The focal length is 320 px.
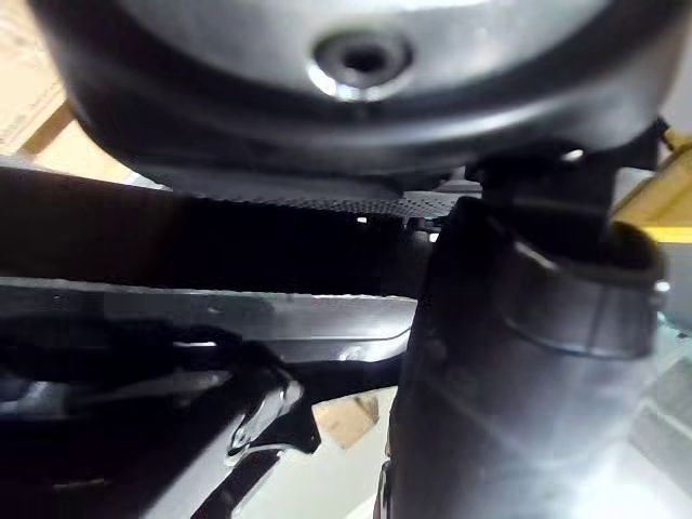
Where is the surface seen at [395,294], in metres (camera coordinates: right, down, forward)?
(0.014, 0.007, 0.123)

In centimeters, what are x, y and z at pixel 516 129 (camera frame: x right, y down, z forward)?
(2.1, -2.0, 4.3)

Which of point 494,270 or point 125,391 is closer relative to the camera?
point 494,270

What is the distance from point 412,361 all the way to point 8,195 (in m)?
0.110

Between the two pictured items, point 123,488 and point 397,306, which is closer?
point 123,488

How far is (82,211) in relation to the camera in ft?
0.293

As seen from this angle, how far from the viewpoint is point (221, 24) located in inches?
1.50

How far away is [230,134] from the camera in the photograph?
0.048 meters

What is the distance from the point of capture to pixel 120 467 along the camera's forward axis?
90mm

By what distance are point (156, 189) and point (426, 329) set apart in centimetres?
9.2

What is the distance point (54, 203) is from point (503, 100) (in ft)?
0.365

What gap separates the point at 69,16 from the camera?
0.126 ft

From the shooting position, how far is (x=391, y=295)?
12.3 cm

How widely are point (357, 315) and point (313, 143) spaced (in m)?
0.090

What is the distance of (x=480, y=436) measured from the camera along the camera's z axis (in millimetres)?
52

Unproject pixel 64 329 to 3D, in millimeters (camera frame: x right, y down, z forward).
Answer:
(-88, 16, 95)

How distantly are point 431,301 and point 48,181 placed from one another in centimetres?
10.8

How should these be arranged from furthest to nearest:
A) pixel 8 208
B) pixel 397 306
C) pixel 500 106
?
pixel 397 306
pixel 8 208
pixel 500 106

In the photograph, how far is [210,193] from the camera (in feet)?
0.199

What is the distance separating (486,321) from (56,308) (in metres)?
0.113

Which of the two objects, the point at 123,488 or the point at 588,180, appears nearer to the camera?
the point at 588,180

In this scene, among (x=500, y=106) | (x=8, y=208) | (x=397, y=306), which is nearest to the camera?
(x=500, y=106)

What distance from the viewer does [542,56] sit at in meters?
0.037
